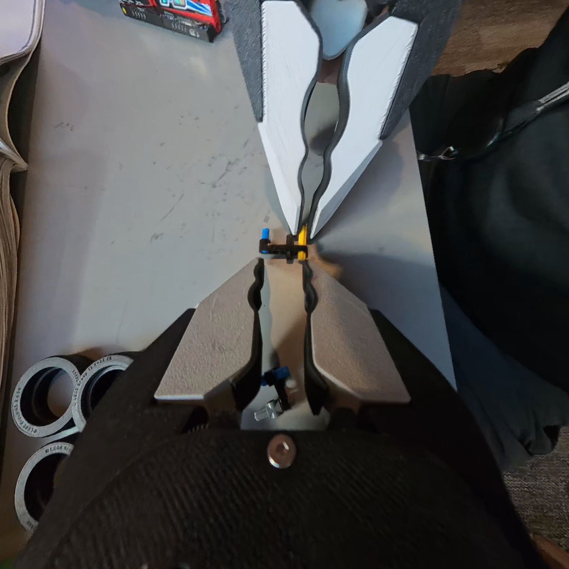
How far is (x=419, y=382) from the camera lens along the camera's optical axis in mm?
68

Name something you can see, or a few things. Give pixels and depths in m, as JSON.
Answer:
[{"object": "grey table", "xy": [138, 185], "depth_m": 0.180}, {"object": "red lego box", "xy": [178, 15], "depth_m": 0.205}, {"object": "small lego assembly", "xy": [281, 247], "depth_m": 0.147}]

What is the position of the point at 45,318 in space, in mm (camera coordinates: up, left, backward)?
(-23, 160, -160)

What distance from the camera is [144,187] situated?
0.588ft

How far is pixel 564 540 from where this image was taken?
630 millimetres

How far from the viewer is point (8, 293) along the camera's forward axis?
0.160 m

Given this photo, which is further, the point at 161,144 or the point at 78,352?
the point at 161,144

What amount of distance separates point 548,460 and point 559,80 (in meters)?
0.997

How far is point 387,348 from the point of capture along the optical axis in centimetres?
7.8

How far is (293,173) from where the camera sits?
12.8cm

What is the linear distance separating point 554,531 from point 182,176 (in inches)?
46.35

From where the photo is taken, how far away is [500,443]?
0.237m

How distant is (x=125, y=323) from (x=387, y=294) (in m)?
0.168

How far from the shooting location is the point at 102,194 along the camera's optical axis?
181 mm

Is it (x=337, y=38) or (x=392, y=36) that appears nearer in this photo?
(x=392, y=36)

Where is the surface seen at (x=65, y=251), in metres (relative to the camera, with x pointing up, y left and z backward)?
(0.024, 0.157, -0.171)

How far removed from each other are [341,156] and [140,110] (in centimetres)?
18.4

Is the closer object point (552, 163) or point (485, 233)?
point (552, 163)
